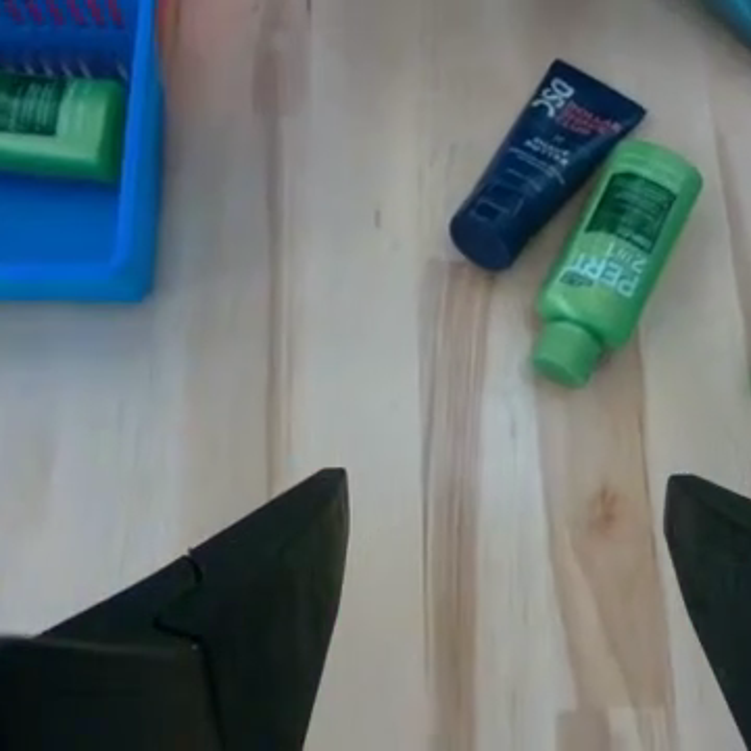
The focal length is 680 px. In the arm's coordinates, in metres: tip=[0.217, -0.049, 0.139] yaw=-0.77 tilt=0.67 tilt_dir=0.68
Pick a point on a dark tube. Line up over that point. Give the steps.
Dark tube: pixel (578, 115)
Spot straight below the gripper: (442, 557)
Gap right in the image: about 0.054 m
Gap up in the image: about 0.172 m
Image right, in the arm's axes = (cos(yaw), sin(yaw)) = (cos(-0.77), sin(-0.77)) = (0.718, -0.696)
Image up, in the arm's axes = (-sin(yaw), cos(yaw)) = (0.696, 0.718)
Move = gap right * image right + gap up * image up = 0.054 * (0.718, -0.696) + 0.172 * (0.696, 0.718) = (0.158, 0.086) m
New position = tip + move = (0.217, -0.049) + (0.158, 0.086) = (0.375, 0.037) m
Length of the move = sqrt(0.158^2 + 0.086^2) = 0.180 m
Lined up before moving (within 0.02 m)? 0.180 >= 0.02, so no
